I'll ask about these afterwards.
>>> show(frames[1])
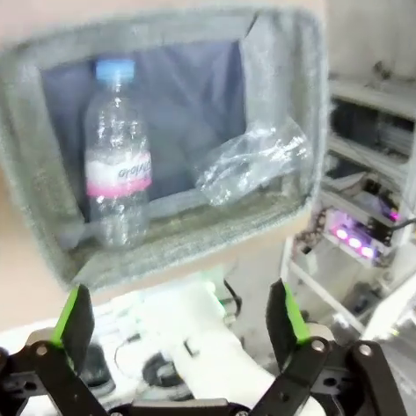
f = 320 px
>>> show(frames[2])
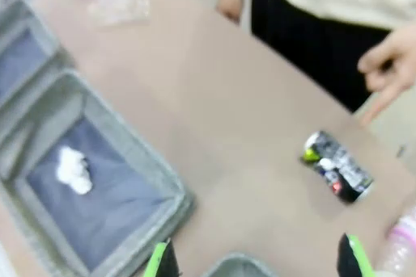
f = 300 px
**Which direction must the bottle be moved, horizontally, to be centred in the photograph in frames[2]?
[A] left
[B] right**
[A]

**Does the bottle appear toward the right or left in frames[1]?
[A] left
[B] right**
[A]

